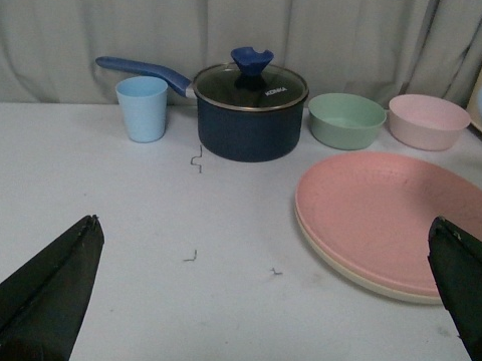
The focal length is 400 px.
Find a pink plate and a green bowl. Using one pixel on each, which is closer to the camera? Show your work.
Pink plate: at (369, 205), depth ~ 48.5 cm
Green bowl: at (346, 131), depth ~ 58.2 cm
Compare the depths: 48.5 < 58.2
Closer: pink plate
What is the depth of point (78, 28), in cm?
62.0
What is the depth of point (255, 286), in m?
0.393
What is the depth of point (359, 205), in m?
0.484
